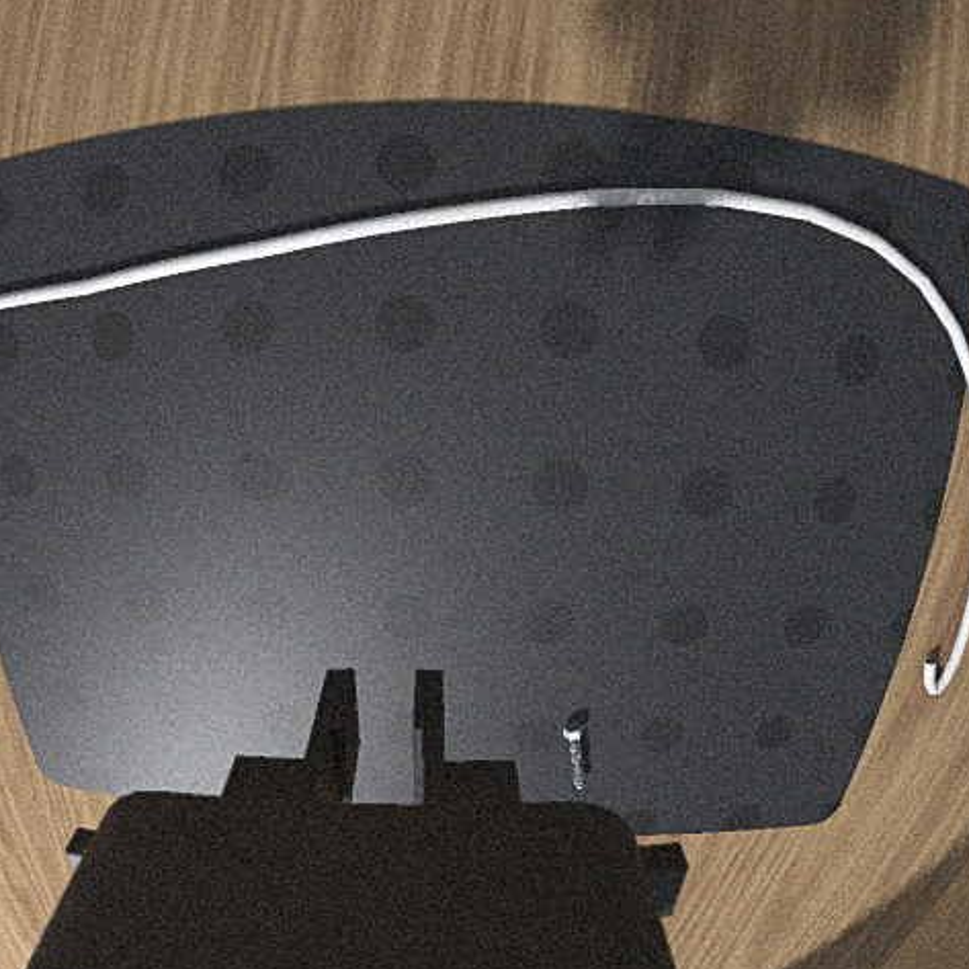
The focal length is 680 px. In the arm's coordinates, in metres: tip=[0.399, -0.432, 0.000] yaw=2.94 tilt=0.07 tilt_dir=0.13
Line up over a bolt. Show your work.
Bolt: at (576, 750)
Going straight down, the gripper lands at: (422, 543)
Gap right in the picture ≈ 0.054 m
Gap up in the picture ≈ -0.077 m
Picture right, in the arm's axes = (cos(yaw), sin(yaw)) = (cos(2.94), sin(2.94)) = (-0.980, 0.200)
Picture up, in the arm's axes = (-sin(yaw), cos(yaw)) = (-0.200, -0.980)
Move = gap right · picture right + gap up · picture up = 0.054 · (-0.980, 0.200) + (-0.077) · (-0.200, -0.980) = (-0.038, 0.086) m
Goal = tip + move = (0.399, -0.432) + (-0.038, 0.086) = (0.361, -0.346) m
Length of the move = √((-0.038)² + 0.086²) = 0.094 m
Lined up to begin with (within 0.02 m)? 0.094 ≥ 0.02, so no
